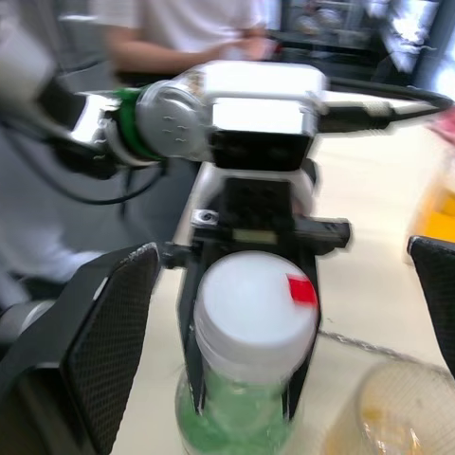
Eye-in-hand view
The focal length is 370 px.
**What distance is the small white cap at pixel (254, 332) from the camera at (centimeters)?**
9.7 cm

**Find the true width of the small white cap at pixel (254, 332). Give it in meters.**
0.034 m

